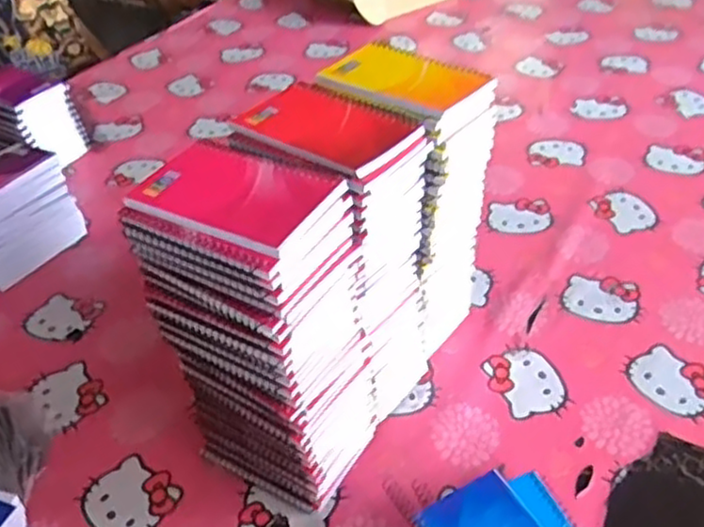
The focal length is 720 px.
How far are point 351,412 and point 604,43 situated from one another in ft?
3.32

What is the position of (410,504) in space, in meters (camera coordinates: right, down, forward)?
(0.048, 0.198, 0.591)

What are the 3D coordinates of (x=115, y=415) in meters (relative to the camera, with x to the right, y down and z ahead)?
(-0.240, 0.154, 0.729)

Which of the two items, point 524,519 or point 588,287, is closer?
point 524,519

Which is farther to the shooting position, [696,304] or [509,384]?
[696,304]

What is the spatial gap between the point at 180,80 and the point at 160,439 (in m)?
0.80

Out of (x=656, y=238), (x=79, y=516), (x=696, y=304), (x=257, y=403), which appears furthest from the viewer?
(x=656, y=238)

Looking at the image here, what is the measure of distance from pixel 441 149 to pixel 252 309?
206mm

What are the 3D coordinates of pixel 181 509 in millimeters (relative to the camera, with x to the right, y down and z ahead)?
(-151, 218, 636)

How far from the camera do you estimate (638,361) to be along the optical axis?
2.418ft

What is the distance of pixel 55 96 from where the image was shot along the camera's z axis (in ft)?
3.49

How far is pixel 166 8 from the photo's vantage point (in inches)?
103.90

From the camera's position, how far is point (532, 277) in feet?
2.73

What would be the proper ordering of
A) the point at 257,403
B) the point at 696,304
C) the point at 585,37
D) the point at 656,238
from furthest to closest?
the point at 585,37 → the point at 656,238 → the point at 696,304 → the point at 257,403

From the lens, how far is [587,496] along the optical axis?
24.40 inches

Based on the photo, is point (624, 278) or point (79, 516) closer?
point (79, 516)

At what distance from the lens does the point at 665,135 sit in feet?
3.55

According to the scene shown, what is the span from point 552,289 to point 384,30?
804mm

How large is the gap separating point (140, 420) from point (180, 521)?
13.2 cm

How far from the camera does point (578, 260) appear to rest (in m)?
0.86

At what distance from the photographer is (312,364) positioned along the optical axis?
522 millimetres

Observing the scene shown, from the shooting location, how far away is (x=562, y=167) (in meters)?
1.03

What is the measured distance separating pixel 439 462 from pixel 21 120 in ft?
2.55
